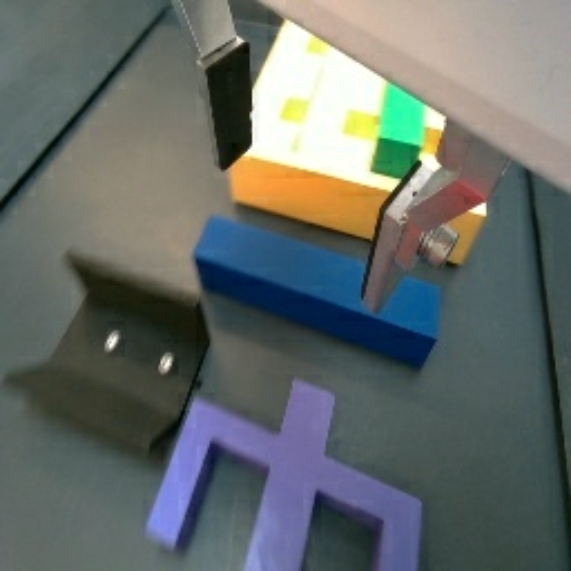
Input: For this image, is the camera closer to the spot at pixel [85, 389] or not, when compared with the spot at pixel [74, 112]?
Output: yes
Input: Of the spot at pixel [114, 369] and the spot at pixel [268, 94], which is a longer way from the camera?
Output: the spot at pixel [268, 94]
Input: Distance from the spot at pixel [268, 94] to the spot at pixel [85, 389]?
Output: 27 cm
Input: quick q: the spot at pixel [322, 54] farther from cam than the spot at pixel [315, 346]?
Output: yes
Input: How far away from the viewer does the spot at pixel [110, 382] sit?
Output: 27 cm
